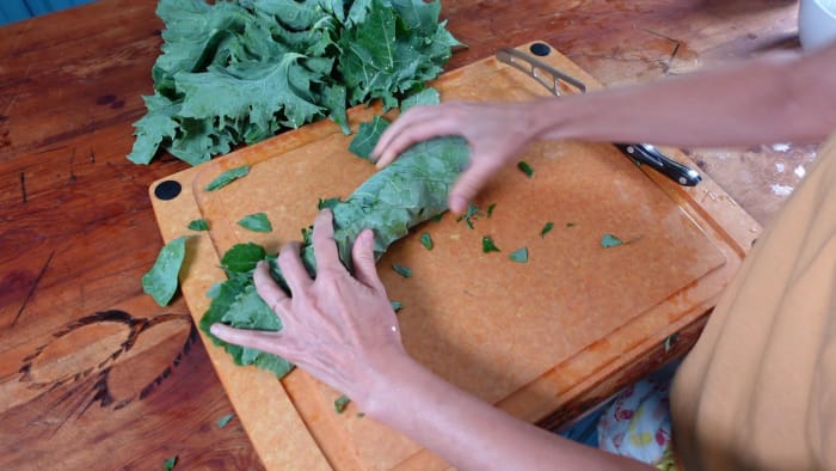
Where along the depth axis is the knife handle at (661, 163), counting from the camera? Use mm. Reply in plain English.
Roughly 867 millimeters.

